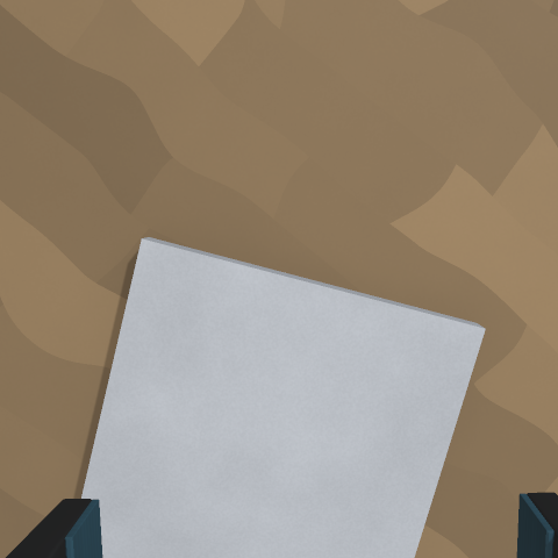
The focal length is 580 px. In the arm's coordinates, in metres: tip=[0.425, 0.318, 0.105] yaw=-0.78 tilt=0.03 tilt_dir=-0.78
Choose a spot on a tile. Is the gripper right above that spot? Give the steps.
Tile: pixel (271, 414)
Going straight down, the gripper lands at: (305, 460)
Error right in the image: about -0.010 m
Error up in the image: about 0.014 m
Image right, in the arm's axes = (cos(yaw), sin(yaw)) = (cos(-0.78), sin(-0.78)) = (0.711, -0.703)
Image up, in the arm's axes = (-sin(yaw), cos(yaw)) = (0.703, 0.711)
Move = error right * image right + error up * image up = -0.010 * (0.711, -0.703) + 0.014 * (0.703, 0.711) = (0.003, 0.017) m
Goal = tip + move = (0.425, 0.318) + (0.003, 0.017) = (0.428, 0.335) m
Length of the move = sqrt(0.003^2 + 0.017^2) = 0.017 m
Lined up (within 0.02 m)? 0.017 < 0.02, so yes
